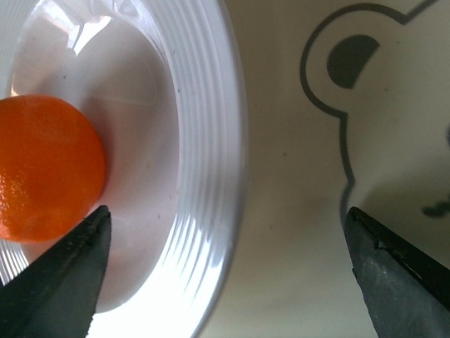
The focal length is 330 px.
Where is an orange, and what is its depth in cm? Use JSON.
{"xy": [30, 156], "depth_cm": 14.8}
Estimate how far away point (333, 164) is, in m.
0.10
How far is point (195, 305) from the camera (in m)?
0.10
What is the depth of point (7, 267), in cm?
20.3
